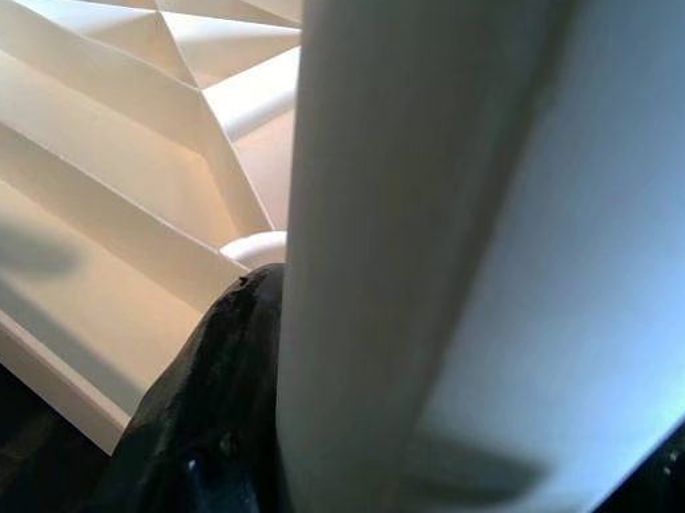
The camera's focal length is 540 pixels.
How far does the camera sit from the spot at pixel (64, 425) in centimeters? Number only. 14
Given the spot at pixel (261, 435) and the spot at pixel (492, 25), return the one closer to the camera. spot at pixel (492, 25)
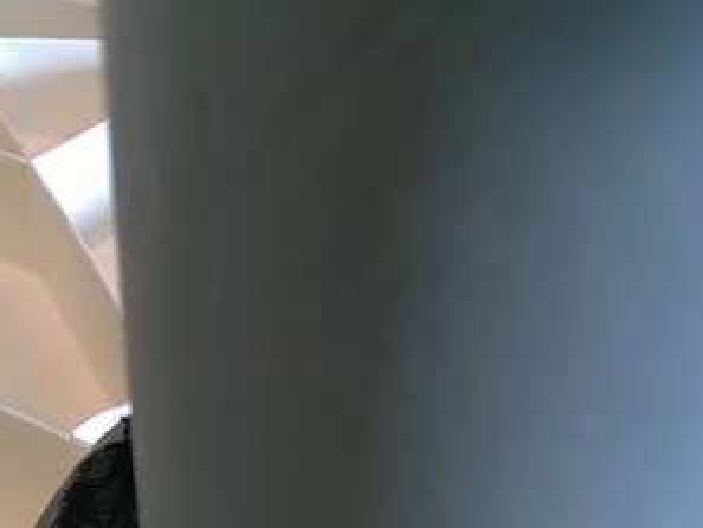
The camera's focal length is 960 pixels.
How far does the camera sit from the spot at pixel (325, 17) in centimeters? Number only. 5
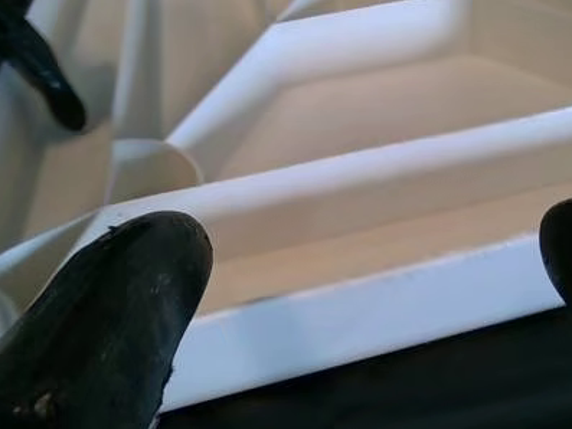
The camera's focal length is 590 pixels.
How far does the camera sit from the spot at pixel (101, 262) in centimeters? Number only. 8
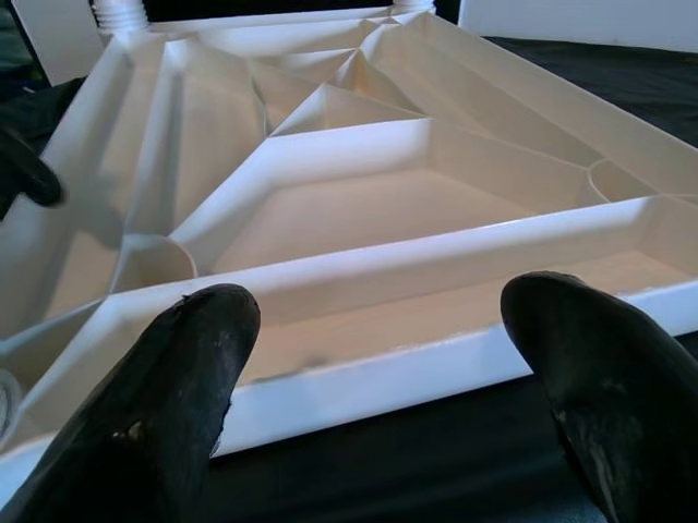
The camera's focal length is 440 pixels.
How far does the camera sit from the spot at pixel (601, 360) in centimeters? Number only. 7
